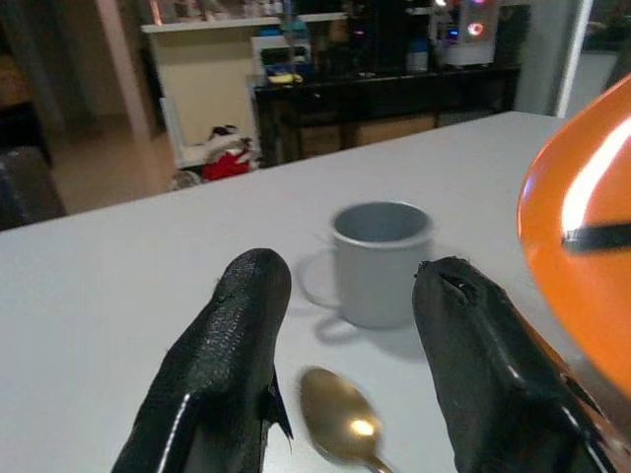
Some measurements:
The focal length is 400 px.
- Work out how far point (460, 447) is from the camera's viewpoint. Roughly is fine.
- 7 cm
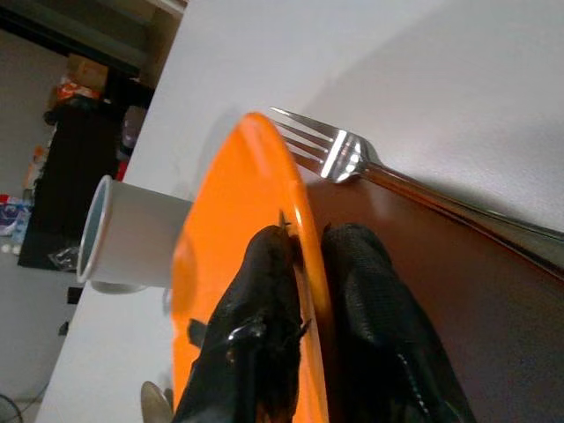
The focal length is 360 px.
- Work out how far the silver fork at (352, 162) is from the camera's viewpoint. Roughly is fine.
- 14 cm
